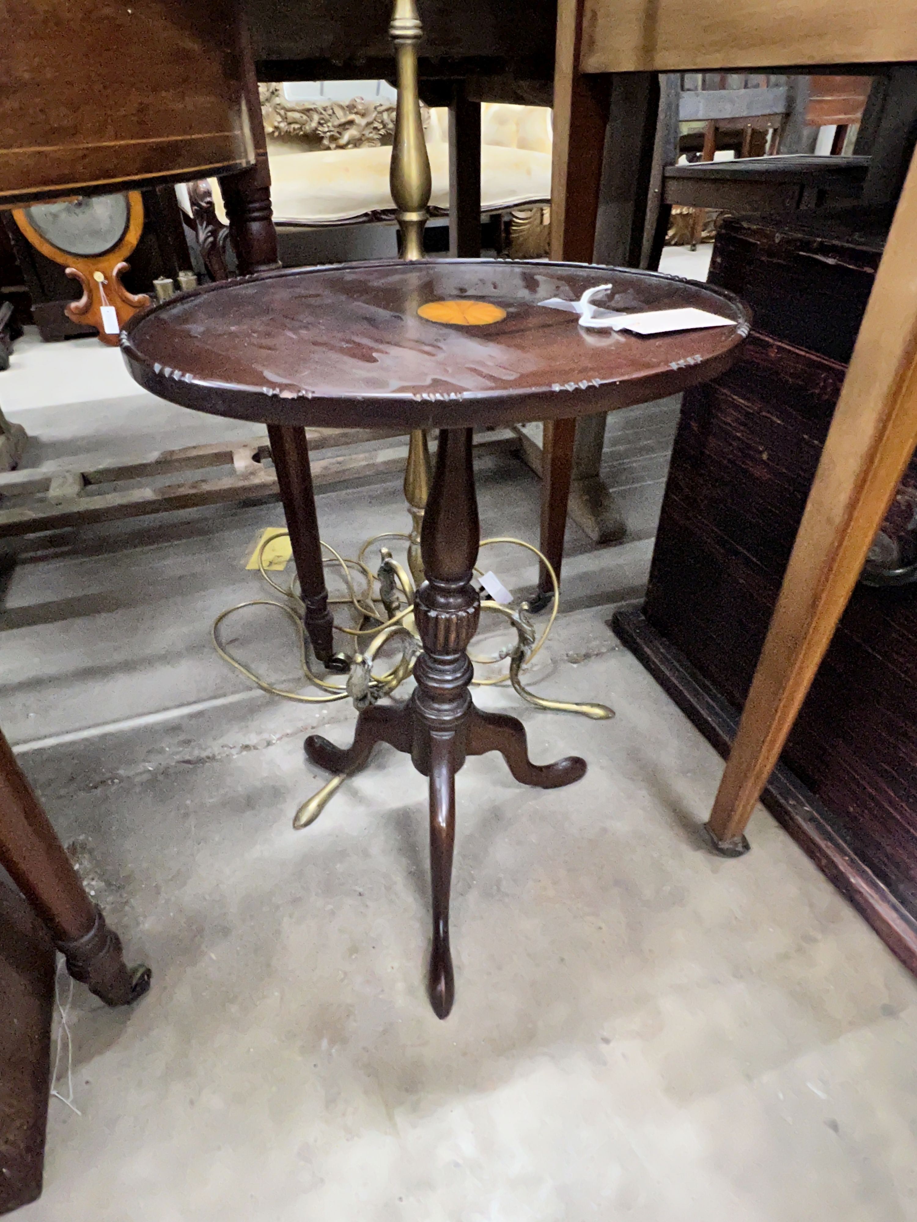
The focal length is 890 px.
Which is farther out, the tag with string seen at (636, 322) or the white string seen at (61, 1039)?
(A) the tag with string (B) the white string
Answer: (B) the white string
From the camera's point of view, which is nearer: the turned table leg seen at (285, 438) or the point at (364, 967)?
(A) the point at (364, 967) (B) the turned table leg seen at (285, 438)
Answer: (A) the point at (364, 967)
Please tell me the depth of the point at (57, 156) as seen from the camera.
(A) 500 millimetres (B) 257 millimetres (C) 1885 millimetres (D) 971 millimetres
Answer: (A) 500 millimetres
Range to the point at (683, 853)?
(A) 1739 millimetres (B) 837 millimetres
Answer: (B) 837 millimetres
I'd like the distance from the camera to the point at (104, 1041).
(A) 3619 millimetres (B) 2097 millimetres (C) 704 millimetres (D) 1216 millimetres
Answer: (C) 704 millimetres
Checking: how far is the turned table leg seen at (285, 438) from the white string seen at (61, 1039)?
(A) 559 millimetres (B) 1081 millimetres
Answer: (A) 559 millimetres
